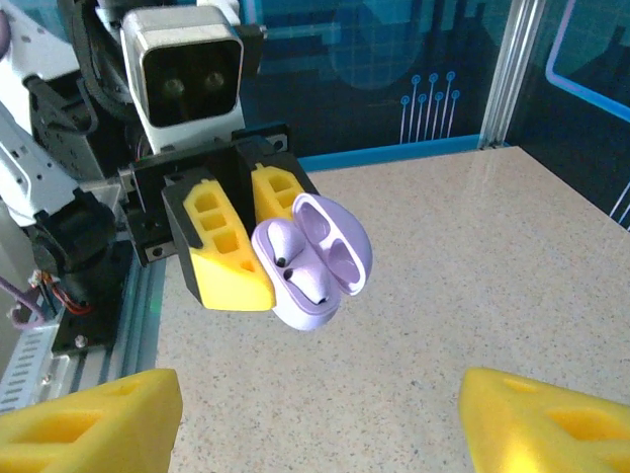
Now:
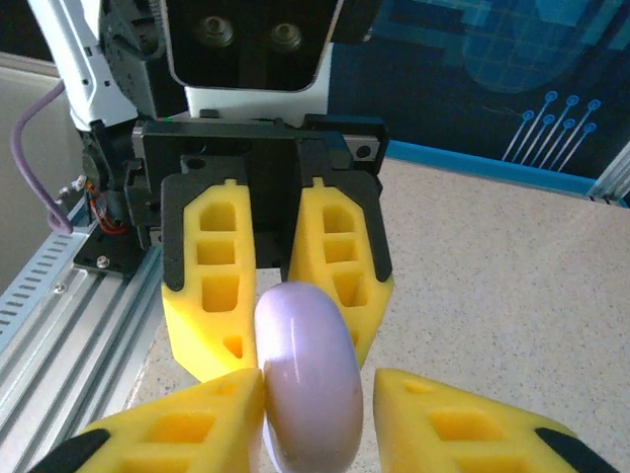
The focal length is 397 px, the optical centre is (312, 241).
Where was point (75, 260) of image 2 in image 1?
[53, 350]
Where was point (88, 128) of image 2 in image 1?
[33, 220]
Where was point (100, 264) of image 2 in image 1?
[79, 344]
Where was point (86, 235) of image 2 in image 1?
[56, 326]
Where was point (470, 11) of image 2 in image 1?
[326, 34]
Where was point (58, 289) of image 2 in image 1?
[45, 380]
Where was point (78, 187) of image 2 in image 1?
[35, 282]
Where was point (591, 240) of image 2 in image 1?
[491, 179]
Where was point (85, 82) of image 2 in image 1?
[19, 181]
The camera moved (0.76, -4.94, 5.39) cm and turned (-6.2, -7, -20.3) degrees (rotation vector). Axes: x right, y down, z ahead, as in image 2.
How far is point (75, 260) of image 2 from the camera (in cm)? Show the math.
Same point in image 1: (53, 350)
Lens distortion: small
Corrected for the turn = (53, 350) rotated by (6.2, 7, 20.3) degrees = (107, 220)
Disparity in y = 220 - 260 = -40 px
Pixels from centre = 220 - 241 = -21 px
Depth = (focal length · move down - pixels from centre · move ahead) / disparity = (397 · (-4.94) - (-21) · 5.39) / (-40) = (-1961.18 - (-113.19)) / (-40) = -1847.99 / (-40) = 46.2 cm
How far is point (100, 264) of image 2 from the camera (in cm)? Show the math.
Same point in image 1: (79, 344)
Lens distortion: small
Corrected for the turn = (79, 344) rotated by (6.2, 7, 20.3) degrees = (129, 223)
Disparity in y = 223 - 264 = -41 px
Pixels from centre = 223 - 241 = -18 px
Depth = (focal length · move down - pixels from centre · move ahead) / disparity = (397 · (-4.94) - (-18) · 5.39) / (-41) = (-1961.18 - (-97.02)) / (-41) = -1864.16 / (-41) = 45.5 cm
